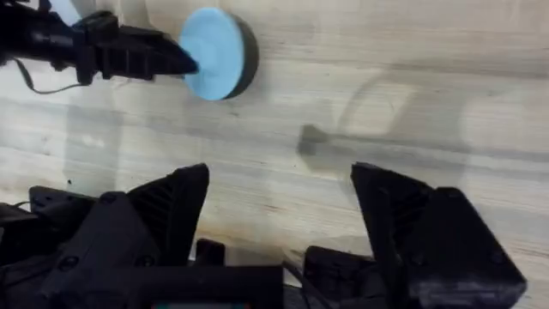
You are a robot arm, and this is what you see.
Prompt: Is pixel x=511, y=65 at less than 0.63 m from the camera?
Response: Yes

Prompt: Which sits further from the lens, pixel x=288, y=253 or pixel x=505, y=232?
Response: pixel x=288, y=253

Prompt: distance camera pixel x=510, y=256
Measure in m.
Response: 0.366

Prompt: For this image, determine the depth of pixel x=448, y=45. Measure in m.
Response: 0.344

Prompt: the camera and pixel x=445, y=163 less than 0.7 m apart?
Response: Yes

Prompt: I need the actual distance from pixel x=288, y=253 to pixel x=510, y=256, not the on-screen one. Measure in m.
Response: 0.270

Prompt: Work out how far pixel x=496, y=187 is from the camera's viewpoint. Measure in m.
Response: 0.357

